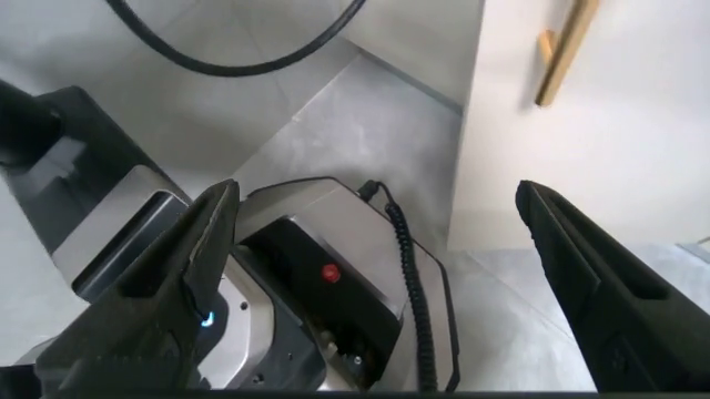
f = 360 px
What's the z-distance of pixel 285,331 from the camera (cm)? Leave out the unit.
35.5
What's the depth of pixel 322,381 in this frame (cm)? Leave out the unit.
33.4
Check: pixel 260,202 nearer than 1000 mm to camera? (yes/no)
yes
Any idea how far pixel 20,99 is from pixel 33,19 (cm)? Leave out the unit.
15.6
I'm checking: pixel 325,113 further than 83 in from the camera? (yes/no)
no
